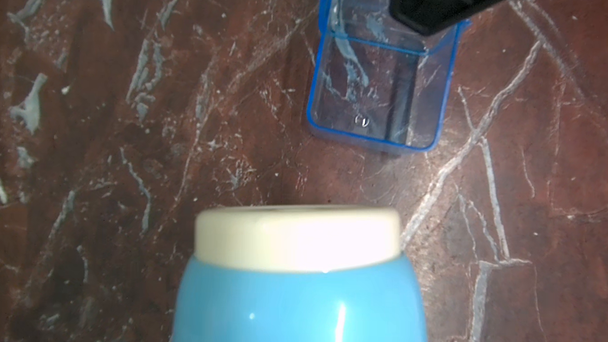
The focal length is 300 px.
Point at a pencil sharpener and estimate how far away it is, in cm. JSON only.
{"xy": [299, 339], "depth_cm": 5.1}
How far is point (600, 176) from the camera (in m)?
0.139
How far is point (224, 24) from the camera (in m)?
0.143
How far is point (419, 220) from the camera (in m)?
0.137
